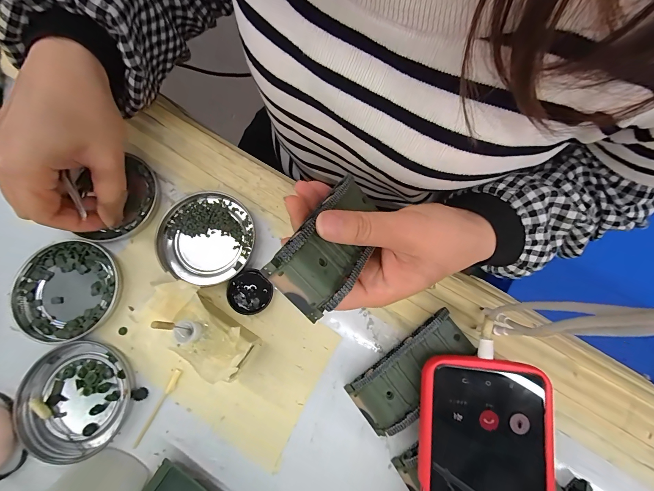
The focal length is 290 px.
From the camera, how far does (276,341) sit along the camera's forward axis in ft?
0.768

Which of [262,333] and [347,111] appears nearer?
[347,111]

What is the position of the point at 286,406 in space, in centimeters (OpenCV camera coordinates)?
(-3.1, 12.2, 22.3)

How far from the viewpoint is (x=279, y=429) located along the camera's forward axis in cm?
21.9

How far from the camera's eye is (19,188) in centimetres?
18.8

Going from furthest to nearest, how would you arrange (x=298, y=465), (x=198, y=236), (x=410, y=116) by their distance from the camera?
(x=198, y=236) → (x=298, y=465) → (x=410, y=116)

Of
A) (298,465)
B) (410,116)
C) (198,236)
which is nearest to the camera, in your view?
(410,116)

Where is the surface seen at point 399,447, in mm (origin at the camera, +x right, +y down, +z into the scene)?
(54, 150, 218)

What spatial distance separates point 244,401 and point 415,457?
12.8cm

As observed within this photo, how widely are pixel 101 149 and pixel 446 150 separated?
236 millimetres

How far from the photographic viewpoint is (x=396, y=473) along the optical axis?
214 millimetres

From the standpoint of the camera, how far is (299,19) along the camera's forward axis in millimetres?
168

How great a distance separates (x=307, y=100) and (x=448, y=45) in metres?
0.092

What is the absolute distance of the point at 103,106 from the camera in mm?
209

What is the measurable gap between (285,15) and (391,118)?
86 millimetres

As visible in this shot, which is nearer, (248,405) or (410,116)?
(410,116)

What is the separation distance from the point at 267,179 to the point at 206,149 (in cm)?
6.4

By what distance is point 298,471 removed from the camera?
21.4 cm

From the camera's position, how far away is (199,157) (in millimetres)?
266

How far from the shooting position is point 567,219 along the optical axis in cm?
21.0

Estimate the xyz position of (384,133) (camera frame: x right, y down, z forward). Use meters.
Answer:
(0.037, -0.072, 0.187)

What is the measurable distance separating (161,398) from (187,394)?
1.9 cm
